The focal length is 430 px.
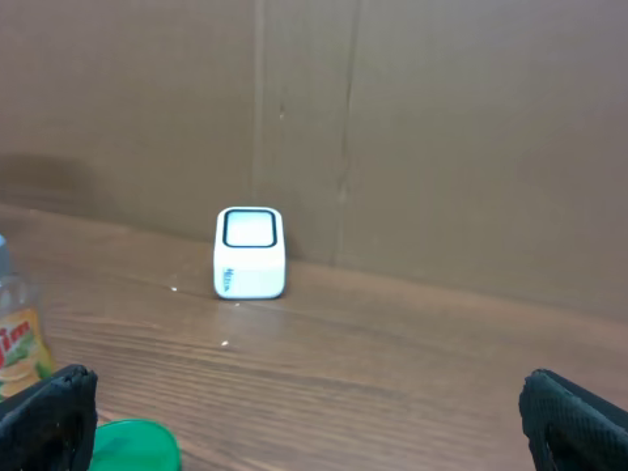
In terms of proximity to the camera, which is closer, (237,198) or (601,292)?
(601,292)

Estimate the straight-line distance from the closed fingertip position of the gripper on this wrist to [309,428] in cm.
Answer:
29.0

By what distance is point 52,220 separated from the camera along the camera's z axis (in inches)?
30.83

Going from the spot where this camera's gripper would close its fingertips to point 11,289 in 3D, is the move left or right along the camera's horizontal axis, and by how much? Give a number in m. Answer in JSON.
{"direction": "left", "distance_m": 0.209}

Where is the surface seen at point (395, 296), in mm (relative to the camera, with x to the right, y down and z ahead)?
(113, 84, 583)

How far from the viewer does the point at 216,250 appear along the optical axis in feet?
1.773

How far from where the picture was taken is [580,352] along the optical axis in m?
0.482

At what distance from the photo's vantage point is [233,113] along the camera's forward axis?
2.121 feet

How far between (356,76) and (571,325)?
1.407 feet

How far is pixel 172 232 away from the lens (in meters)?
0.758

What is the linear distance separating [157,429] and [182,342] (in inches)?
8.78

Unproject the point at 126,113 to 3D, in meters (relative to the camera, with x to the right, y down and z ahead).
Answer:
(-0.317, -0.207, 0.717)

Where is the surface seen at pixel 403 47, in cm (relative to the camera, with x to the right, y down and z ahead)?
(11.5, -24.0, 53.8)

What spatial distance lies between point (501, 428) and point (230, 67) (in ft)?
1.866

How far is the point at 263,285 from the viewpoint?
545mm

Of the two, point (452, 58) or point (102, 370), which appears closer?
point (102, 370)

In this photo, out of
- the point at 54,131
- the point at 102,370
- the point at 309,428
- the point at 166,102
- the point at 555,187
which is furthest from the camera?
the point at 54,131

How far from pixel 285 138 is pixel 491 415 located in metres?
0.444

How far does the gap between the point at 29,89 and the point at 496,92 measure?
0.794 m

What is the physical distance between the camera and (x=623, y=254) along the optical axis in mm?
524

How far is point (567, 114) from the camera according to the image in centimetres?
49.9

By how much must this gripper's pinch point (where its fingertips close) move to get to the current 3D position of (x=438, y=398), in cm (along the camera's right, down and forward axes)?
(11.7, 12.0, 30.4)

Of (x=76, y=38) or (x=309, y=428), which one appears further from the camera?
(x=76, y=38)

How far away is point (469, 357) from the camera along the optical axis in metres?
0.459

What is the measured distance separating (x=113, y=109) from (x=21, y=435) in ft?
2.481

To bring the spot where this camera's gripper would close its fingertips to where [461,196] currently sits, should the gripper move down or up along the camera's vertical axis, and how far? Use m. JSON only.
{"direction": "up", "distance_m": 0.087}

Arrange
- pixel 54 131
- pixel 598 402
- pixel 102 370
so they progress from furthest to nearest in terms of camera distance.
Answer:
pixel 54 131 > pixel 102 370 > pixel 598 402
